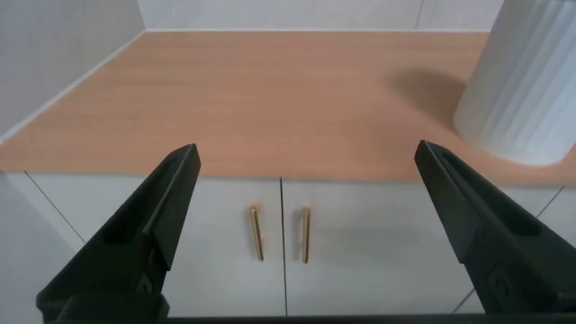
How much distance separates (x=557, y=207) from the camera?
1.454 ft

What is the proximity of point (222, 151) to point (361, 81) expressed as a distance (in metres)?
0.329

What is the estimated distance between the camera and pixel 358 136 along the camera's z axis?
451 mm

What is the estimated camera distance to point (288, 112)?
50.7cm

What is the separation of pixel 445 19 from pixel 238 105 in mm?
654

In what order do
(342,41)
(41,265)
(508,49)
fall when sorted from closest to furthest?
1. (508,49)
2. (41,265)
3. (342,41)

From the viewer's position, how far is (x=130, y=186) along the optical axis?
416 mm

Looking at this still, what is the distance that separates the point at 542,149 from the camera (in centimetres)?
37.5

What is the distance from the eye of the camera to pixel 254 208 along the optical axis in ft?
1.455

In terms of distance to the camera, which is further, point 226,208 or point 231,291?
point 231,291

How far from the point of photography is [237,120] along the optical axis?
1.603 feet

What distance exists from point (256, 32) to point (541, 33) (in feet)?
2.169

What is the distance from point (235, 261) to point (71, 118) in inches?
15.46

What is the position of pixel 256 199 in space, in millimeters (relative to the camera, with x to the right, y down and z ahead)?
(-45, 52, 436)

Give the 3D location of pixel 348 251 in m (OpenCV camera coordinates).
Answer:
(0.116, 0.163, 0.544)

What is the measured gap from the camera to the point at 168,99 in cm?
54.3

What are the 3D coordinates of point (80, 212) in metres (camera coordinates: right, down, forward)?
(-0.339, 0.081, 0.479)

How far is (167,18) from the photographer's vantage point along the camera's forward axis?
32.36 inches

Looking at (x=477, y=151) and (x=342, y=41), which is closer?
(x=477, y=151)

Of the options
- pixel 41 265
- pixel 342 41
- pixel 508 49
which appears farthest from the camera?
pixel 342 41

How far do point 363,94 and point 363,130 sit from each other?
0.120 metres

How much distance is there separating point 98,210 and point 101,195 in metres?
0.045
